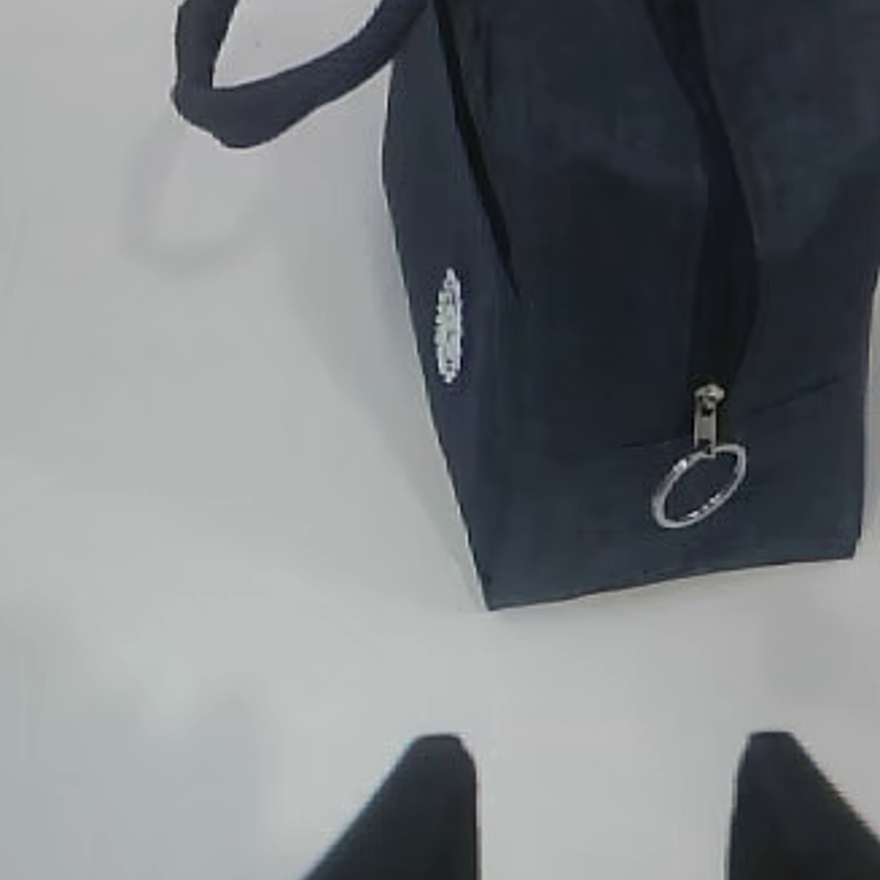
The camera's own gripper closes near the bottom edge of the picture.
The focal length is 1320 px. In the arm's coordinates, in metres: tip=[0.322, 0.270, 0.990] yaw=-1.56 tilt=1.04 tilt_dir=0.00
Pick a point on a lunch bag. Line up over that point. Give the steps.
Lunch bag: at (633, 205)
Spot straight below the gripper: below the picture
Offset right in the picture ~ 0.010 m
Offset up in the picture ~ 0.188 m
Picture right, in the arm's axes = (cos(yaw), sin(yaw)) = (cos(-1.56), sin(-1.56)) = (0.011, -1.000)
Picture up, in the arm's axes = (-sin(yaw), cos(yaw)) = (1.000, 0.011)
Move = offset right * picture right + offset up * picture up = 0.010 * (0.011, -1.000) + 0.188 * (1.000, 0.011) = (0.188, -0.008) m
Target = tip + move = (0.322, 0.270) + (0.188, -0.008) = (0.510, 0.262) m
Distance to move = sqrt(0.188**2 + (-0.008)**2) = 0.188 m
Lined up before the move (within 0.02 m)? 0.188 >= 0.02, so no
